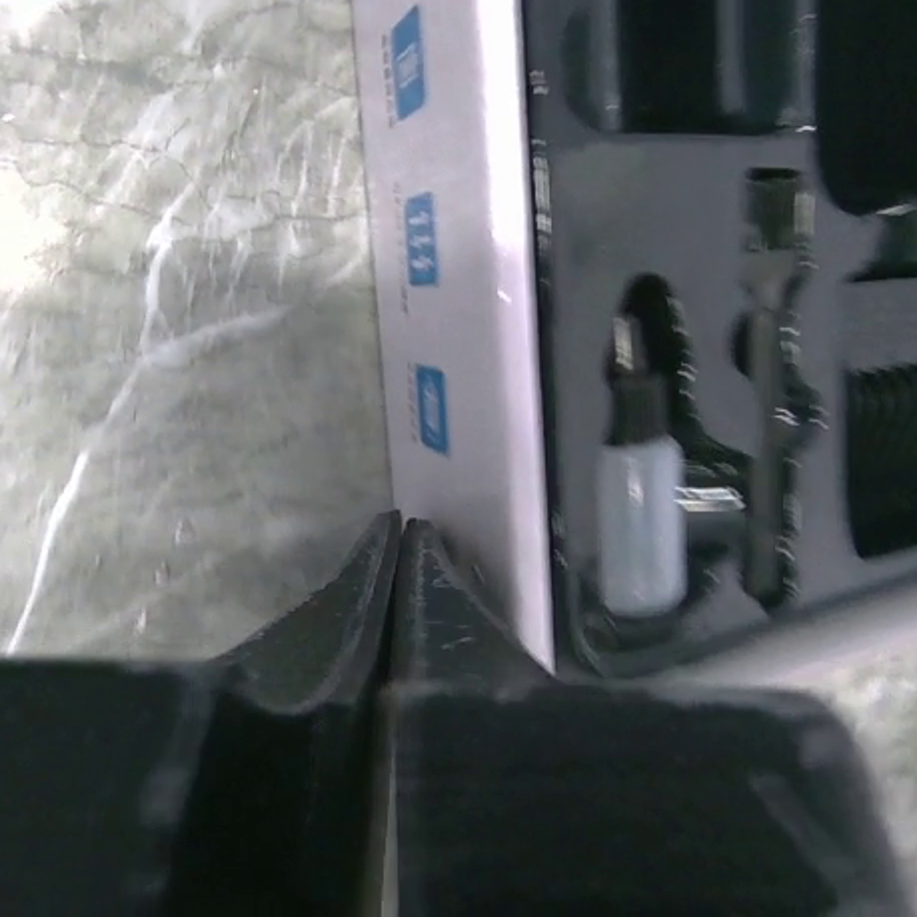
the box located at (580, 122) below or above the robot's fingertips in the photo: above
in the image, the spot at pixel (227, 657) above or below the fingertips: below
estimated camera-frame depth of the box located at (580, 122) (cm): 12.2
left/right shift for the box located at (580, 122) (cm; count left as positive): -2.8
